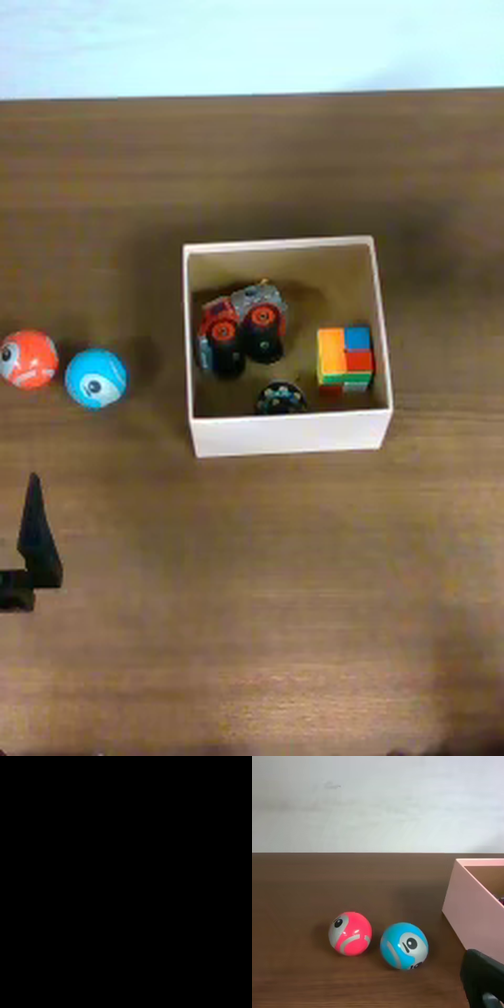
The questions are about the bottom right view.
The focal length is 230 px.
how far point (x=270, y=806) from the container @ (x=488, y=913)
Report lengths in millimeters.
521 millimeters.
how far point (x=276, y=920) from point (x=259, y=860)
Report lengths in millimeters.
261 millimeters.
how far point (x=430, y=850) from point (x=477, y=869)
Report lengths in millimeters.
287 millimeters.
how far point (x=486, y=775) from point (x=446, y=910)
Report lengths in millimeters.
378 millimeters.
Could you check if the container @ (x=488, y=913) is closer to the camera than 200 millimeters?
Nope.
Tell me the distance from the viewpoint to point (x=430, y=850). Report lengths in millimeters.
652 millimeters.
